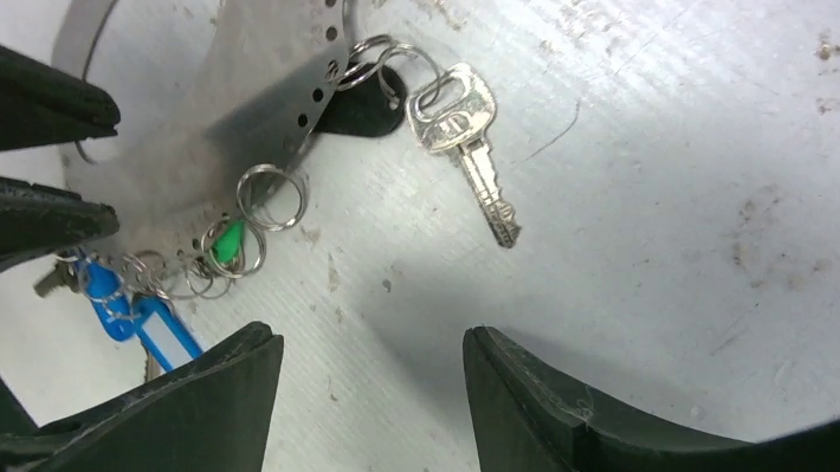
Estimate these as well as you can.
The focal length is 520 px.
Turn the picture a quarter turn clockwise: would the green-tagged key located at (227, 243) be above or below the bare silver key located at (447, 129)?
(A) below
(B) above
(B)

If objects are stored in an array ordered by image column, with index 0 at the left, which gets the last index: the green-tagged key located at (227, 243) or the bare silver key located at (447, 129)?
(A) the green-tagged key
(B) the bare silver key
(B)

If this photo were printed and then turned round through a half circle, which side would the silver plate located at (241, 121) be on, right or left?
(A) right
(B) left
(A)

Viewed in portrait after a clockwise quarter-turn, does the silver plate located at (241, 121) lie toward the bottom or top?
(A) bottom
(B) top
(B)

If you slide a card upward over the picture from the bottom, which of the bare silver key located at (447, 129) or the green-tagged key located at (227, 243) disappears later?
(A) the bare silver key
(B) the green-tagged key
(A)

